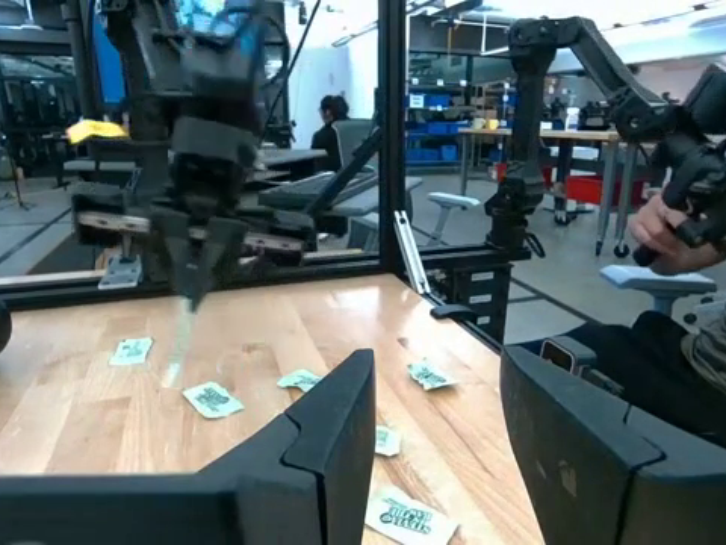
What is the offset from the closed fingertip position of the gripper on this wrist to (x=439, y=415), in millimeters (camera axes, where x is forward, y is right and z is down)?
(319, 52, 106)

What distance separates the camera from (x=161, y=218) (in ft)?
1.243

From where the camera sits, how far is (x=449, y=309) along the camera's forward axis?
2.121 feet

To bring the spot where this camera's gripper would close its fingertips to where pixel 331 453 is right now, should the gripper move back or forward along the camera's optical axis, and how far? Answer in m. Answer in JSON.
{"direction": "back", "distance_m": 0.046}

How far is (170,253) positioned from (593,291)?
3141 mm

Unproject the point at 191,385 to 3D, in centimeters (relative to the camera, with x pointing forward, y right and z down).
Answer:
(48.7, -16.7, 11.1)

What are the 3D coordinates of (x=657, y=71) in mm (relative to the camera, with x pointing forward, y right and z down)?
(4645, 2898, -1974)

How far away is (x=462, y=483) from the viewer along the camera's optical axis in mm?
347

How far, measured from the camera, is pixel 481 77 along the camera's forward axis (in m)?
5.023

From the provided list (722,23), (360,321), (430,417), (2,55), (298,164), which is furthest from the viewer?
(2,55)

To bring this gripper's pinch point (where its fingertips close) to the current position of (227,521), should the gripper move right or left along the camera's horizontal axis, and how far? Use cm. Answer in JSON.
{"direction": "left", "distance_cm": 2.6}

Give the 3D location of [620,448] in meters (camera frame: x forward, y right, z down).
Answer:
(0.060, 0.033, 0.022)

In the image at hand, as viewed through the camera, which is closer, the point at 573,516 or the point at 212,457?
the point at 573,516

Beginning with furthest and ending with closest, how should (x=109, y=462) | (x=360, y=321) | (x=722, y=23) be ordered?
(x=722, y=23), (x=360, y=321), (x=109, y=462)

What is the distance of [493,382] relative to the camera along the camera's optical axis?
0.480 m

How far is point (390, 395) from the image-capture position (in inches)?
18.11

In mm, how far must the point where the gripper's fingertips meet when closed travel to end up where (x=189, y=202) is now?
335

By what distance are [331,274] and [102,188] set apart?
449mm

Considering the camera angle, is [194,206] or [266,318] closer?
[194,206]

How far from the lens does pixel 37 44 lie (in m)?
4.682

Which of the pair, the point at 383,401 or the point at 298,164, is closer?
the point at 383,401

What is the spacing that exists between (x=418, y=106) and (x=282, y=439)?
17.335ft

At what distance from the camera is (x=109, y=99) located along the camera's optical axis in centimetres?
113.2

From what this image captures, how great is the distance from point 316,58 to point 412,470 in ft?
14.508

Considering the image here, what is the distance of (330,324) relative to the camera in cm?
62.6

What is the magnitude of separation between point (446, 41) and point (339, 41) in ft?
4.257

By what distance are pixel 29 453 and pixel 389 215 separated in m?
0.564
